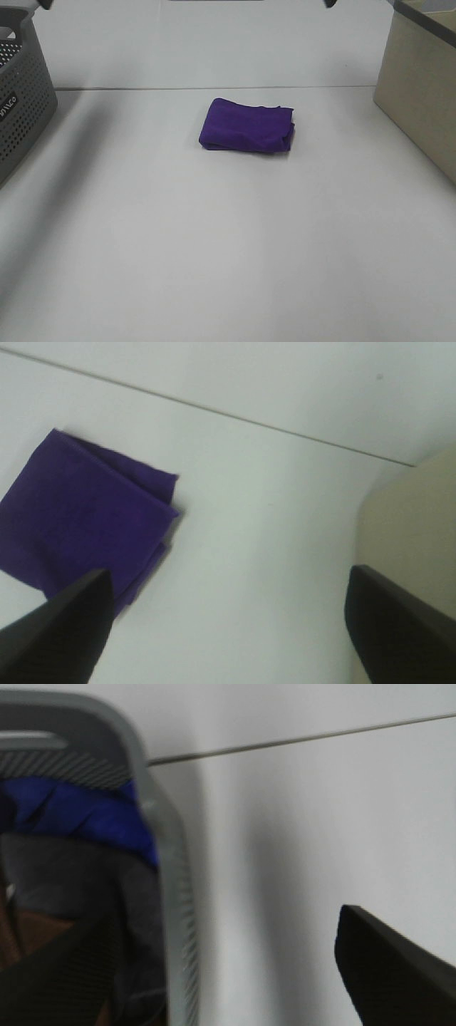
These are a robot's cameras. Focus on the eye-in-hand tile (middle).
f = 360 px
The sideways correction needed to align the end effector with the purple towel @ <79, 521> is 14 cm to the left.
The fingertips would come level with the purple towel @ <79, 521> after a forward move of 23 cm.
